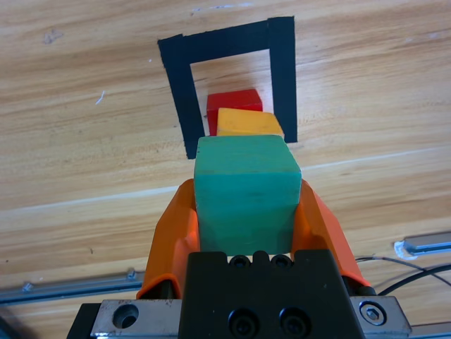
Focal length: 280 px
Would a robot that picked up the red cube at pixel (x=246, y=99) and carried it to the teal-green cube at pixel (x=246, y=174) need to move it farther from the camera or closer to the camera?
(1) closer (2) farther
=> (1) closer
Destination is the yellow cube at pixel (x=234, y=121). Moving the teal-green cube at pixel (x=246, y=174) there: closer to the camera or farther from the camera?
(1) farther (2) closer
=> (1) farther
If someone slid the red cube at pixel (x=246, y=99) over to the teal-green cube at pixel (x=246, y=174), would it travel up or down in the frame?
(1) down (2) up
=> (1) down
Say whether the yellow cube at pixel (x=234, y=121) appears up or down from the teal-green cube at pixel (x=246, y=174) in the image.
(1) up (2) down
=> (1) up
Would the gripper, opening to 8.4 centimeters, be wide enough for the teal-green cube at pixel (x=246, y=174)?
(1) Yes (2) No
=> (1) Yes
